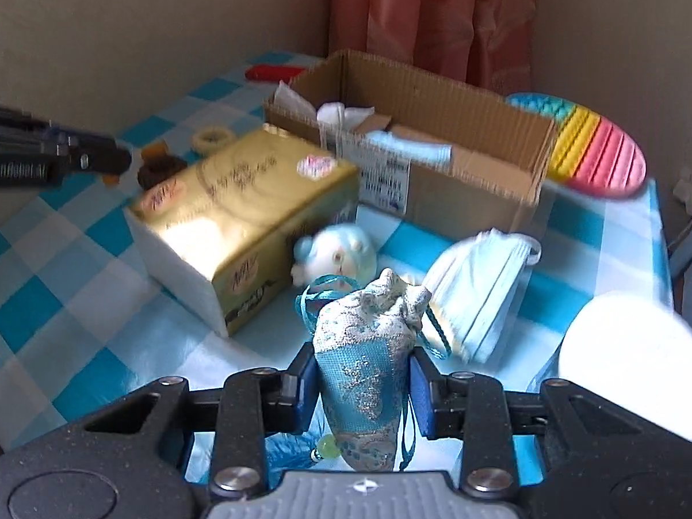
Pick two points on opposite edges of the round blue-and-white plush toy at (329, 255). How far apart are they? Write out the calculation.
True size ≈ 5.1 cm
Edges: (294, 255), (376, 255)
Size in pixels = 376 - 294 = 82 px
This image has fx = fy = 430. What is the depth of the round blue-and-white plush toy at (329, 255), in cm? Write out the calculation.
Depth = focal length * true size / size in pixels = 430 * 5.1 / 82 = 26.7 cm
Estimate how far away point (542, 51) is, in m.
0.97
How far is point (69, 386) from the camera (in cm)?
21.8
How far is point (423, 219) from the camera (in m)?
0.33
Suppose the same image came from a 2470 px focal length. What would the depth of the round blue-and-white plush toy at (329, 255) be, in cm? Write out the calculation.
Depth = focal length * true size / size in pixels = 2470 * 5.1 / 82 = 153.6 cm
